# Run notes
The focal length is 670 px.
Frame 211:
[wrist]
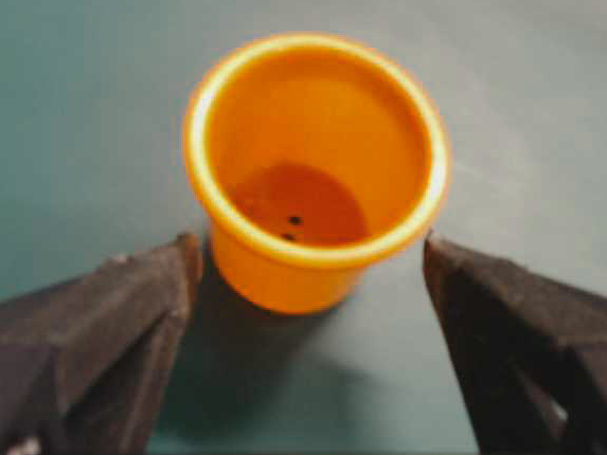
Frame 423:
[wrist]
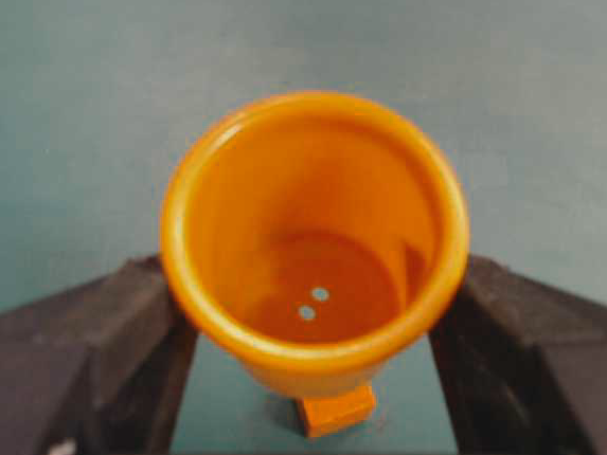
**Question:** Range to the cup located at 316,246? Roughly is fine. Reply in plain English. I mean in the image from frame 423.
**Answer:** Depth: 0.16 metres.

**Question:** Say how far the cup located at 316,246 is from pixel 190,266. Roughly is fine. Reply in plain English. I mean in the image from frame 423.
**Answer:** Around 0.05 metres, point to point.

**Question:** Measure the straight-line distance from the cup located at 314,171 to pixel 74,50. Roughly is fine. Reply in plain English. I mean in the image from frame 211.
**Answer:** It comes to 0.09 metres.

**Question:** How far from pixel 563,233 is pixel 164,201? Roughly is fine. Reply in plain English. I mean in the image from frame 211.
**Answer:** Roughly 0.13 metres.

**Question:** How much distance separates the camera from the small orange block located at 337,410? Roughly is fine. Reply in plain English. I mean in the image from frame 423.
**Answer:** Roughly 0.23 metres from the viewpoint.

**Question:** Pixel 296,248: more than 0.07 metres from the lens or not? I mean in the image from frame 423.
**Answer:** Yep.

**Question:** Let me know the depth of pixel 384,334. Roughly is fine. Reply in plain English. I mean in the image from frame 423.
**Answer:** The camera is 0.11 metres from pixel 384,334.

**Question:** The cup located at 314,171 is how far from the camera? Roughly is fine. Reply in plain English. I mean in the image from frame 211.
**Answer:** The camera is 0.19 metres from the cup located at 314,171.

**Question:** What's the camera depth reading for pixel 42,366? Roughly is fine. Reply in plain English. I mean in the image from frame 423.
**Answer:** Approximately 0.08 metres.

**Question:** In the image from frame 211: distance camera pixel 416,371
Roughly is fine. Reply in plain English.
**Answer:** Looks like 0.19 metres.

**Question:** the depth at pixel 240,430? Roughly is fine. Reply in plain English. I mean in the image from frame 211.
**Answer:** 0.18 metres, roughly.

